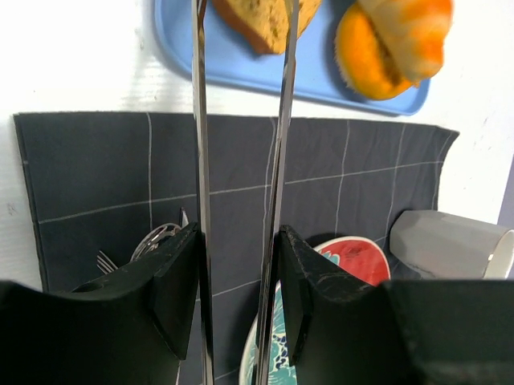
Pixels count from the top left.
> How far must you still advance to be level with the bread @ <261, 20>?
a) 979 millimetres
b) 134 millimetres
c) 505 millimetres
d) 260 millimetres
b) 134 millimetres
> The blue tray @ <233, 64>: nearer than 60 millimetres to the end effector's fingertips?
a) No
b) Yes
a) No
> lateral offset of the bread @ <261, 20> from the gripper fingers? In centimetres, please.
1.1 centimetres right
